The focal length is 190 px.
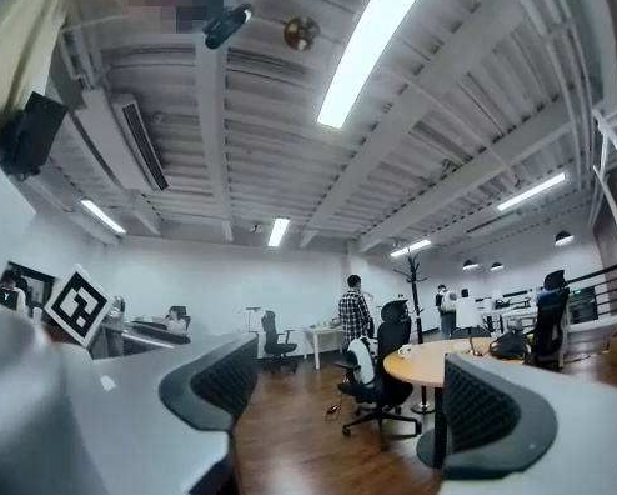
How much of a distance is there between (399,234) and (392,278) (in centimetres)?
136.4

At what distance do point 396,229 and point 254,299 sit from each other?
3295 millimetres

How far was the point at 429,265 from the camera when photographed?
15.390ft

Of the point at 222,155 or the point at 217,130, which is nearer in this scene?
the point at 217,130

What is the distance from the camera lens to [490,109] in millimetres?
1179

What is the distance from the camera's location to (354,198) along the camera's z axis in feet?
10.126

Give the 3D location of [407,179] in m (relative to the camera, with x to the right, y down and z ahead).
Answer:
(1.502, -1.069, 2.549)

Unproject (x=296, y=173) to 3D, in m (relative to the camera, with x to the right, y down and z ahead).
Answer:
(-0.186, -1.040, 2.573)

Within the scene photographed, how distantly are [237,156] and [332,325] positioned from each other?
3.459 metres

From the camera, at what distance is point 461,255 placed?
4.120 meters

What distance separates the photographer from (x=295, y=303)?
4182mm

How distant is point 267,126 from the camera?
6.057 feet

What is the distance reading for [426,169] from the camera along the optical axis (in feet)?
7.519

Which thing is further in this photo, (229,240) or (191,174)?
(229,240)

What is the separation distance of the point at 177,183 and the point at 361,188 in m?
2.890

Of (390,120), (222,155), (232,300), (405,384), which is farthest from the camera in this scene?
(232,300)

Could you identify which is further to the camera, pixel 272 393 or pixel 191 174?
pixel 191 174

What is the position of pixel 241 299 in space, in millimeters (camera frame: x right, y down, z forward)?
(-1414, 1071, 3876)

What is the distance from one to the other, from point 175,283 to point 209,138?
3.148 metres

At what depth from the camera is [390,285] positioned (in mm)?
4937

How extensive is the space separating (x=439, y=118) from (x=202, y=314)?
16.094 ft

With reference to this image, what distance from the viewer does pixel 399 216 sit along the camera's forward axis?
3430 millimetres

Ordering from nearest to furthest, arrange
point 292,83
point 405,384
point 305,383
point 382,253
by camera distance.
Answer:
point 405,384 → point 292,83 → point 305,383 → point 382,253
